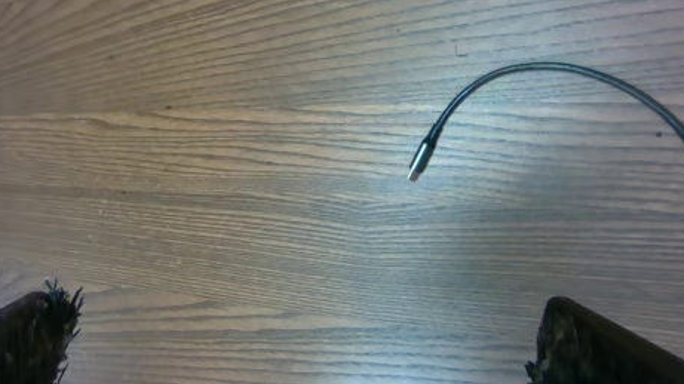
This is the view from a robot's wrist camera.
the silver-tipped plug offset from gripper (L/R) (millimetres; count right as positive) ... +81
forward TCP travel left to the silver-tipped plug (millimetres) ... 240
